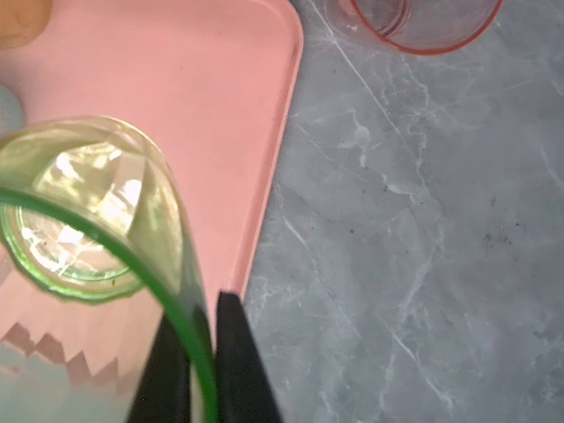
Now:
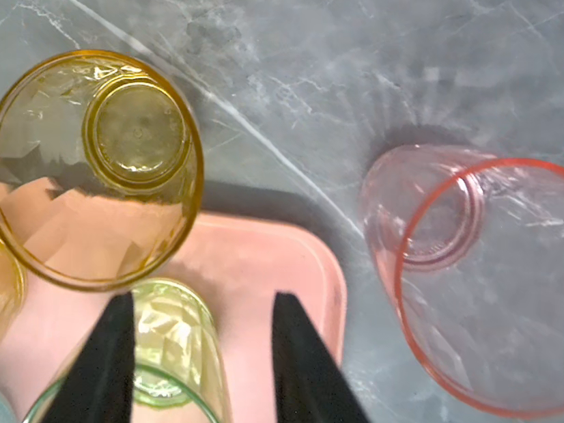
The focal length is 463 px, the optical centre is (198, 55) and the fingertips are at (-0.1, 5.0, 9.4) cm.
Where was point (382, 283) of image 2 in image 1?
[330, 53]
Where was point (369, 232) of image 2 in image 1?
[325, 13]
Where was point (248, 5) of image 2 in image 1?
out of view
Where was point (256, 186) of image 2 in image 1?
out of view
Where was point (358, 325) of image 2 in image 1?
[306, 83]
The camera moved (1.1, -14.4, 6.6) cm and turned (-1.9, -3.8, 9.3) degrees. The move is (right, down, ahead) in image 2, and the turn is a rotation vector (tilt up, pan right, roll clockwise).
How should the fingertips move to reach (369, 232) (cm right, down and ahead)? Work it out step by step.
Match in image 1: (325, 13)
Lens distortion: small
Corrected for the turn = (325, 13) rotated by (1.9, 3.8, -9.3) degrees = (349, -27)
Parallax in y = -27 - 232 = -259 px
Pixels from centre = -27 - 55 = -82 px
Depth = (focal length · move down - pixels from centre · move ahead) / parallax = (463 · (-14.4) - (-82) · 6.6) / (-259) = (-6667.2 - (-541.2)) / (-259) = -6126 / (-259) = 23.7 cm
Right of the camera ≈ 8.7 cm
Down from the camera ≈ 8.5 cm
Offset = (right, down, depth) - fingertips = (8.7, 8.5, 23.7) - (-0.1, 5.0, 9.4) = (8.8, 3.5, 14.3) cm
Is that point where the fingertips would close? no
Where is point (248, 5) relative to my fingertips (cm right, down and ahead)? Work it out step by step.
Match in image 1: out of view, so can't triangulate
Depth ≈ 25.7 cm
Right of the camera ≈ 2.8 cm
Down from the camera ≈ -2.6 cm
Offset = (right, down, depth) - fingertips = (2.8, -2.6, 25.7) - (-0.1, 5.0, 9.4) = (2.9, -7.6, 16.3) cm
Is that point where the fingertips would close? no
